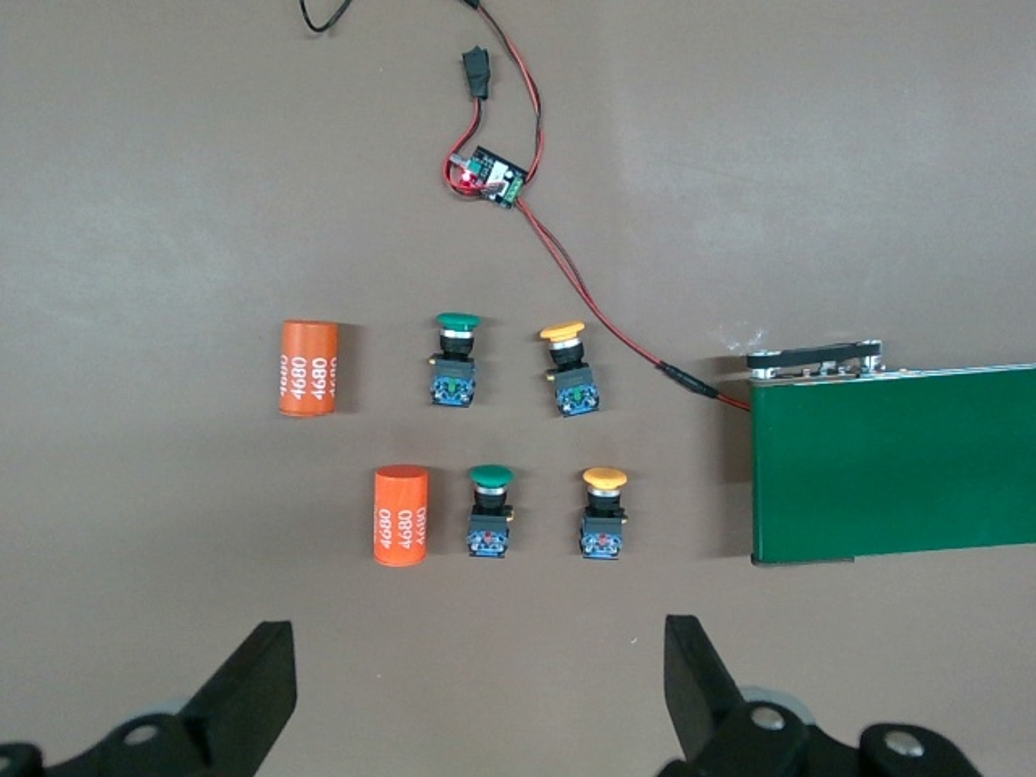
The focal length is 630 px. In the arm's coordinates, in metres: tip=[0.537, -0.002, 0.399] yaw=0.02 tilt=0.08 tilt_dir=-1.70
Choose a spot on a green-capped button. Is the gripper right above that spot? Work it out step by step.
Green-capped button: pixel (491, 476)
Spot straight below the gripper: (516, 390)
Error right in the image ≈ -0.023 m
Error up in the image ≈ -0.073 m
Image right, in the arm's axes = (cos(yaw), sin(yaw)) = (cos(0.02), sin(0.02)) = (1.000, 0.020)
Image up, in the arm's axes = (-sin(yaw), cos(yaw)) = (-0.020, 1.000)
Move = error right × image right + error up × image up = -0.023 × (1.000, 0.020) + (-0.073) × (-0.020, 1.000) = (-0.022, -0.073) m
Target = tip + move = (0.537, -0.002) + (-0.022, -0.073) = (0.515, -0.075) m
Distance to move = √((-0.022)² + (-0.073)²) = 0.076 m
Lined up (within 0.02 m)? 0.076 ≥ 0.02, so no
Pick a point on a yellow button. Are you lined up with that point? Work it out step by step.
Yellow button: pixel (602, 478)
Spot straight below the gripper: (516, 390)
Error right in the image ≈ 0.075 m
Error up in the image ≈ -0.076 m
Image right, in the arm's axes = (cos(yaw), sin(yaw)) = (cos(0.02), sin(0.02)) = (1.000, 0.020)
Image up, in the arm's axes = (-sin(yaw), cos(yaw)) = (-0.020, 1.000)
Move = error right × image right + error up × image up = 0.075 × (1.000, 0.020) + (-0.076) × (-0.020, 1.000) = (0.077, -0.074) m
Target = tip + move = (0.537, -0.002) + (0.077, -0.074) = (0.614, -0.076) m
Distance to move = √(0.077² + (-0.074)²) = 0.107 m
Lined up (within 0.02 m)? 0.107 ≥ 0.02, so no
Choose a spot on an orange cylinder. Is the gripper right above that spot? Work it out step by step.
Orange cylinder: pixel (400, 484)
Spot straight below the gripper: (516, 390)
Error right in the image ≈ -0.100 m
Error up in the image ≈ -0.073 m
Image right, in the arm's axes = (cos(yaw), sin(yaw)) = (cos(0.02), sin(0.02)) = (1.000, 0.020)
Image up, in the arm's axes = (-sin(yaw), cos(yaw)) = (-0.020, 1.000)
Move = error right × image right + error up × image up = -0.100 × (1.000, 0.020) + (-0.073) × (-0.020, 1.000) = (-0.099, -0.075) m
Target = tip + move = (0.537, -0.002) + (-0.099, -0.075) = (0.438, -0.077) m
Distance to move = √((-0.099)² + (-0.075)²) = 0.124 m
Lined up (within 0.02 m)? 0.124 ≥ 0.02, so no
